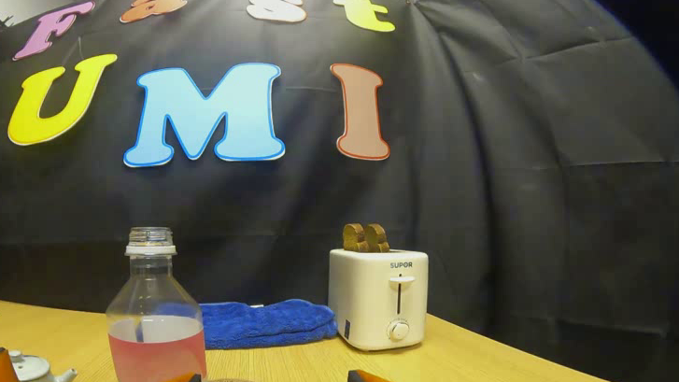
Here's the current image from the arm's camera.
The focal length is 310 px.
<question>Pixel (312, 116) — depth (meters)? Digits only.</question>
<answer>0.69</answer>
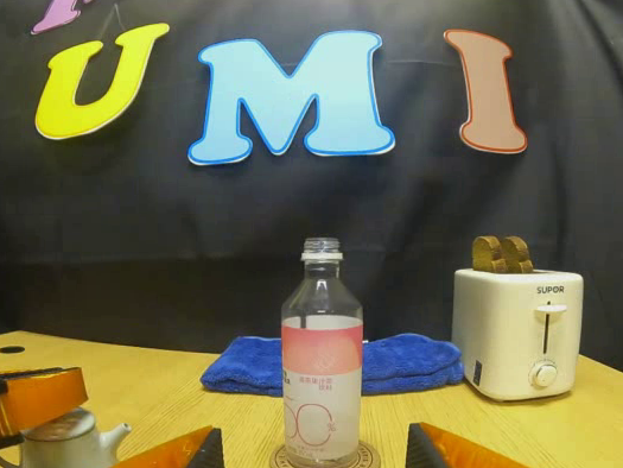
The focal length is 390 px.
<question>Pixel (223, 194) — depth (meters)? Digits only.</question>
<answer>0.64</answer>
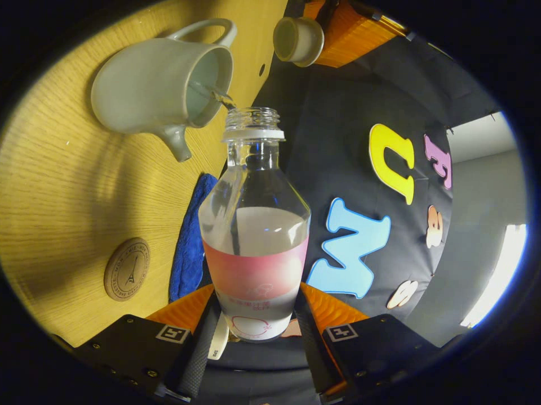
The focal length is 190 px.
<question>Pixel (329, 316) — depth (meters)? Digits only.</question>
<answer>0.08</answer>
